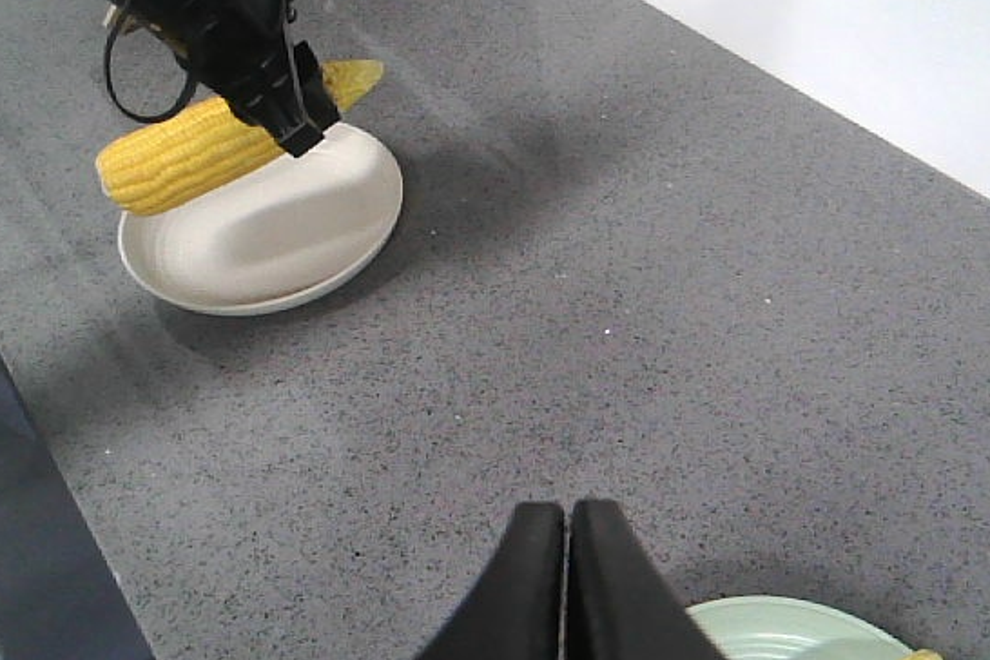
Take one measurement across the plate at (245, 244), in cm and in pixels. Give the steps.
True span ≈ 17.9 cm
Edges: (143, 287), (401, 179)
Apparent span = √((401 − 143)² + (287 − 179)²) = 280 px
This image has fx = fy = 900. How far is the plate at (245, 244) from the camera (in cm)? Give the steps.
Depth = focal length × true span ÷ apparent span = 900 × 17.9 ÷ 280 = 57.5 cm
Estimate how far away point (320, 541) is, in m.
0.477
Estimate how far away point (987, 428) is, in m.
0.506
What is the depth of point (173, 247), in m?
0.610
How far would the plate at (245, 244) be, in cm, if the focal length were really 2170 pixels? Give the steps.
Depth = focal length × true span ÷ apparent span = 2170 × 17.9 ÷ 280 = 138.7 cm
